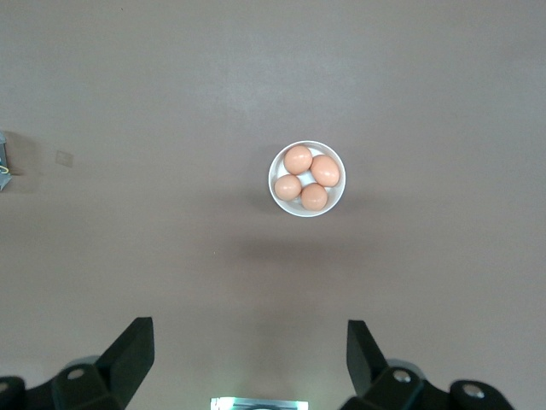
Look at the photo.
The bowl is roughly 12.3 centimeters across.
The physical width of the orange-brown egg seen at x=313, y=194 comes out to 4.0 centimeters.
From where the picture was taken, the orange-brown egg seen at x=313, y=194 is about 52.1 centimeters away.
